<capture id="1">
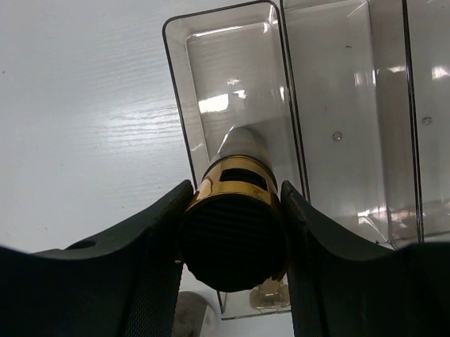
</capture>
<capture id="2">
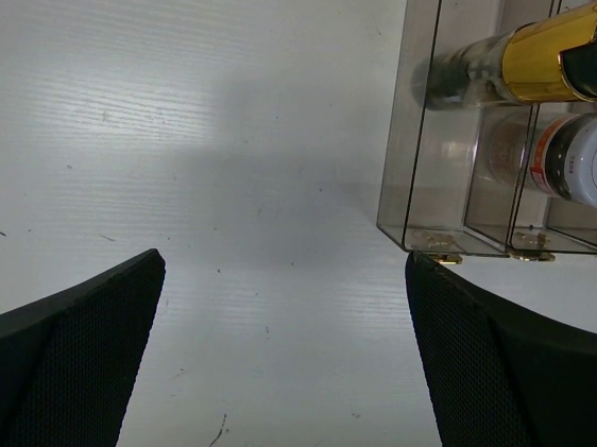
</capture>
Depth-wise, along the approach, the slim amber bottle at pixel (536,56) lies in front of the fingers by 9 centimetres.
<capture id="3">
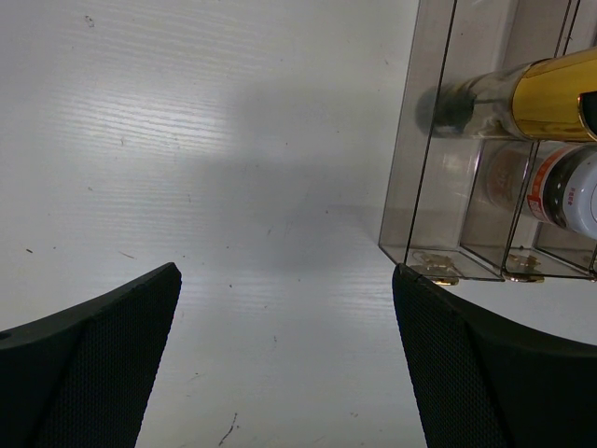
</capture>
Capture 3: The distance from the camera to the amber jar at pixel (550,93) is 17 centimetres.
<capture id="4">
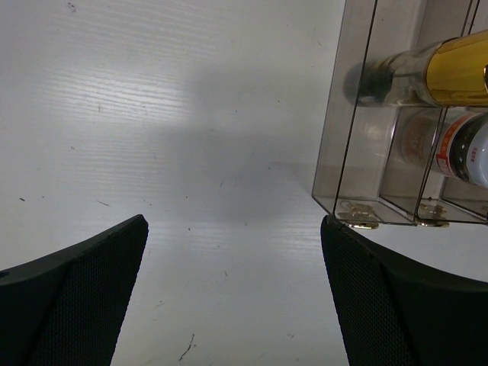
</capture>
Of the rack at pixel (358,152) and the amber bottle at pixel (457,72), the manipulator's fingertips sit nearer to the amber bottle.
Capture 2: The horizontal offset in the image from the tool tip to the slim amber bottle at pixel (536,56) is 11 centimetres to the right.
